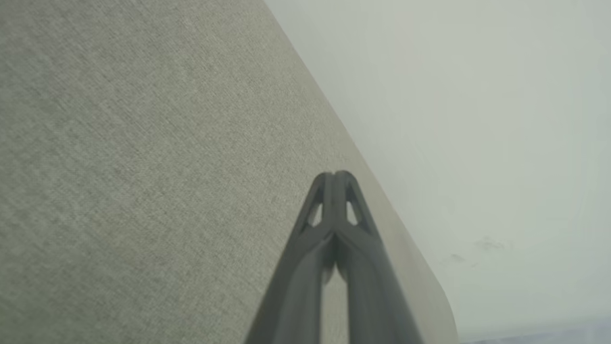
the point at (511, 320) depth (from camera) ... 104.6 centimetres
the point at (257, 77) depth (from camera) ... 31.3 centimetres
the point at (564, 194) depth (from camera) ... 71.3 centimetres
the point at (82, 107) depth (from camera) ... 17.4 centimetres
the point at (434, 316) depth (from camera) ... 53.1 centimetres
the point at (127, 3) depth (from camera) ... 21.6 centimetres
